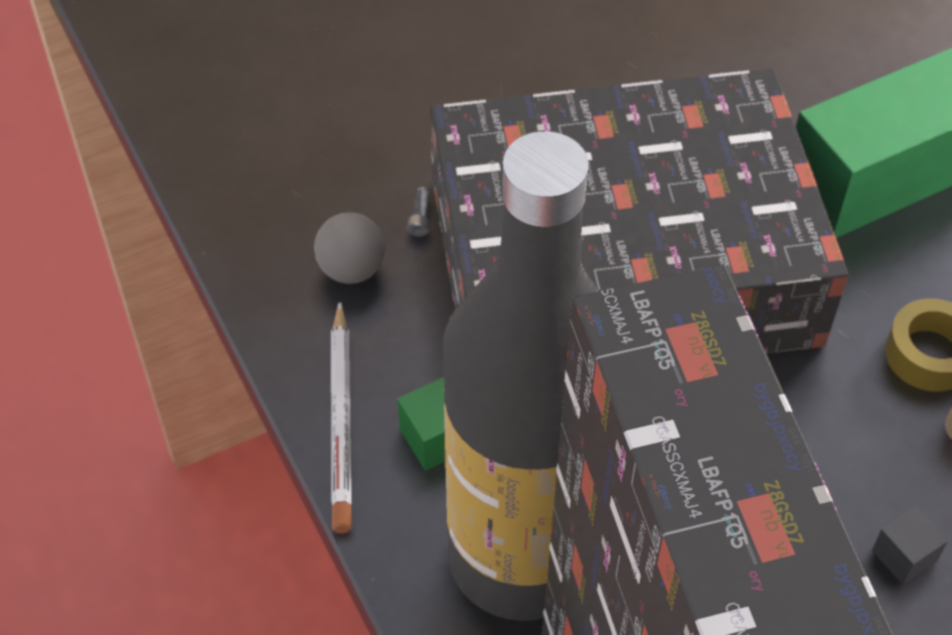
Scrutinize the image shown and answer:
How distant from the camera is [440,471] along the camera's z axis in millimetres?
829

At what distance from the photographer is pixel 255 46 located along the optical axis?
1009 mm

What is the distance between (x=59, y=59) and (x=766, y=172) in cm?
52.7

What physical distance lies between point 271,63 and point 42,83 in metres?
0.975

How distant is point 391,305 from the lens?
2.924 ft

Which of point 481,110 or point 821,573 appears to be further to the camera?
point 481,110

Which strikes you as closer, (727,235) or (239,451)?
(727,235)

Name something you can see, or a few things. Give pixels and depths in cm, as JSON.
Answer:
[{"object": "ball", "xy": [349, 247], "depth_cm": 87.0}, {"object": "pencil", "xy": [340, 425], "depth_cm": 83.5}]

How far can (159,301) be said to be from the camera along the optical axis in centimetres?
136.7

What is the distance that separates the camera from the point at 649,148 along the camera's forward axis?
87.1 cm

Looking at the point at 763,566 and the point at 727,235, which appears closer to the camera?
the point at 763,566

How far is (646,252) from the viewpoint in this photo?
0.829 m

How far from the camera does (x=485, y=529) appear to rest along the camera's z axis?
71.3cm

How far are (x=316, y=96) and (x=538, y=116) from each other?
169mm

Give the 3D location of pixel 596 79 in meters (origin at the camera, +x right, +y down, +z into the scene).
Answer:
(0.076, -0.150, 0.993)

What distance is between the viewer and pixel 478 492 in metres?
0.690

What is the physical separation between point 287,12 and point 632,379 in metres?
0.578

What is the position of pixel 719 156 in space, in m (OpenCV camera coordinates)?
(0.134, -0.089, 0.868)
